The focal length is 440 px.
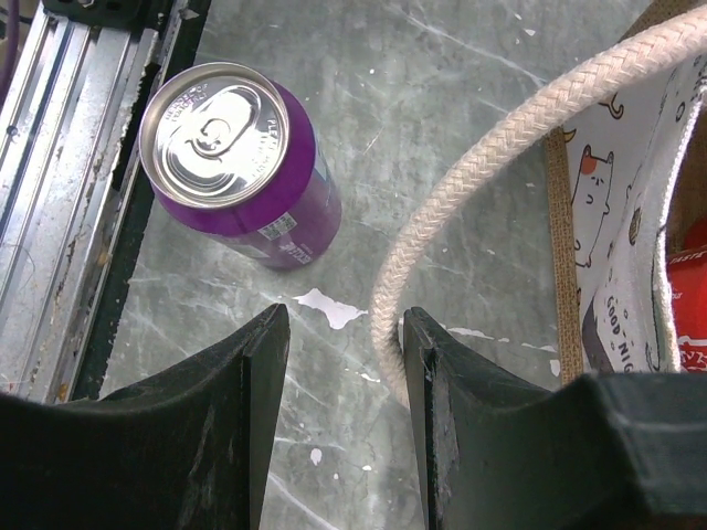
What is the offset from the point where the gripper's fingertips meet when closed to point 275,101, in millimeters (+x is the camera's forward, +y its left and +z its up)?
(2, 27, 73)

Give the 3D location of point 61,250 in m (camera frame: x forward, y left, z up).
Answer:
(0.270, 0.189, 0.007)

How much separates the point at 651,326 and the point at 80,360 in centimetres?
29.7

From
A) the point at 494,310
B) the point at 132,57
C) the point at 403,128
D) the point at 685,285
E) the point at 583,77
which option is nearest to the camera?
the point at 583,77

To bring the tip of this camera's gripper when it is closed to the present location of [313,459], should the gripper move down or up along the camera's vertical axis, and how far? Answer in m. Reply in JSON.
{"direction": "down", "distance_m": 0.093}

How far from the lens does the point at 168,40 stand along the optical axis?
0.292 metres

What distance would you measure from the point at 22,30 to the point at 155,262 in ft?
0.651

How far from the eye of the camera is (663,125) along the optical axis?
0.125m

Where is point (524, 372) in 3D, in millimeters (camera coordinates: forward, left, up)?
(240, -90, -61)

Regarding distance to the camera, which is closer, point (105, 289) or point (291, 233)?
point (291, 233)

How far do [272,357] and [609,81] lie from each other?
10.8cm

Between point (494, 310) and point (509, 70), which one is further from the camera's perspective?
point (509, 70)

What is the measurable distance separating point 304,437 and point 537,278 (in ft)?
0.523

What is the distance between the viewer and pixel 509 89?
0.265 metres

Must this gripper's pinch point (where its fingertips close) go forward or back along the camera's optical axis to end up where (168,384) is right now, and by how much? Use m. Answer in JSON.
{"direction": "back", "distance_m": 0.070}

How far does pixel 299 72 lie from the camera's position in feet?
0.909

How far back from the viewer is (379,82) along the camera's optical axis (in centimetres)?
27.2

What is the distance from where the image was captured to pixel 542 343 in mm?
241

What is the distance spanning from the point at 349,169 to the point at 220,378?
19.8 cm

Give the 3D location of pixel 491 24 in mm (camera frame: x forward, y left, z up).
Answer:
(273, -82, 150)

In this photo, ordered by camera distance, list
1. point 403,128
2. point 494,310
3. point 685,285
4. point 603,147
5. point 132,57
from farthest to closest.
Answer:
point 132,57, point 403,128, point 494,310, point 603,147, point 685,285

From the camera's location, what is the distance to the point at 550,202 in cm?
25.1

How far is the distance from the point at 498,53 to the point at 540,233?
4.60 inches

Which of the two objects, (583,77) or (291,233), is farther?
(291,233)

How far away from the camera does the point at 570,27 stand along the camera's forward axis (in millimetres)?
269

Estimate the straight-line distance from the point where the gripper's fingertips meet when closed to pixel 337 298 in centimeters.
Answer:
10.4

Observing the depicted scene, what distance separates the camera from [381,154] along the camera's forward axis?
26.5cm
